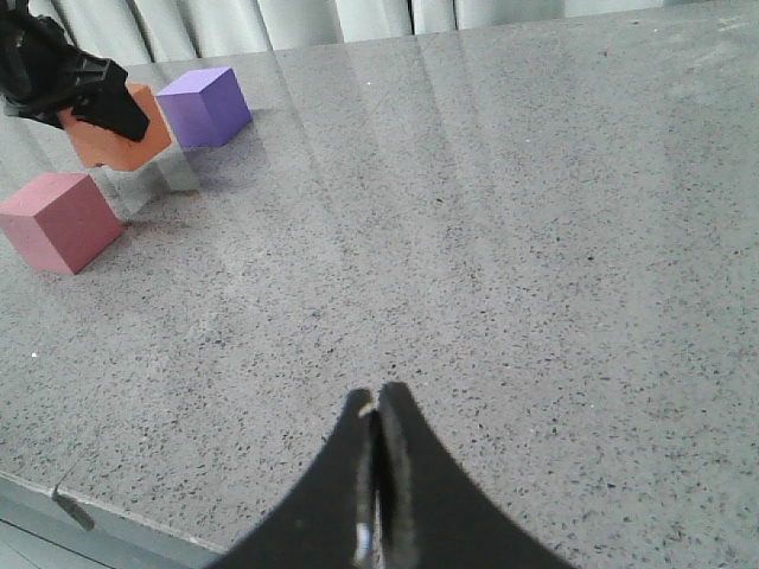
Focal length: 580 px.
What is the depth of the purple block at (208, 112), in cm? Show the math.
Physical size ≈ 8.2 cm
Endpoints: (188, 71), (224, 144)
Apparent size = √((224 − 188)² + (144 − 71)²) = 81 px
Distance = focal length × physical size ÷ apparent size = 580 × 8.2 ÷ 81 = 58.7 cm
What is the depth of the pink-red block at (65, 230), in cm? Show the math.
Physical size ≈ 7.9 cm
Endpoints: (31, 181), (88, 263)
Apparent size = √((88 − 31)² + (263 − 181)²) = 100 px
Distance = focal length × physical size ÷ apparent size = 580 × 7.9 ÷ 100 = 45.8 cm
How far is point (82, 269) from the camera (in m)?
0.471
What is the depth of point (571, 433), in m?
0.260
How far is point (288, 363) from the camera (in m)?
0.336
